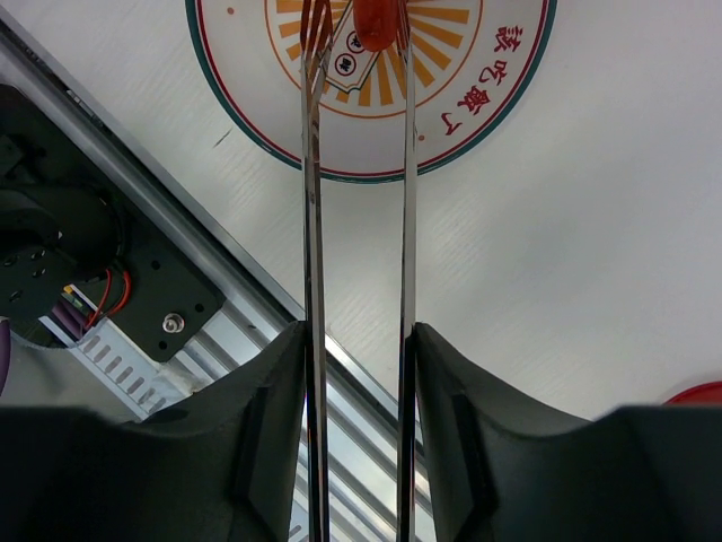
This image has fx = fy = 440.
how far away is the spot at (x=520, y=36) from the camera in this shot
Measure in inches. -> 9 in.
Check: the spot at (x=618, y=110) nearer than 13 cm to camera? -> No
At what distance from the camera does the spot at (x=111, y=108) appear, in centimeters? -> Estimated at 28 cm.
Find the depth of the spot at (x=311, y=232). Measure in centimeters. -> Depth: 29 cm.
